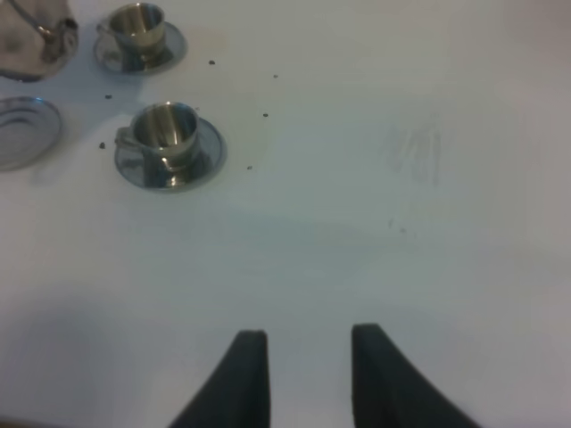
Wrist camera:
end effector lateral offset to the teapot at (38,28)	left 17cm
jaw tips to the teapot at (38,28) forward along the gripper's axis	33cm
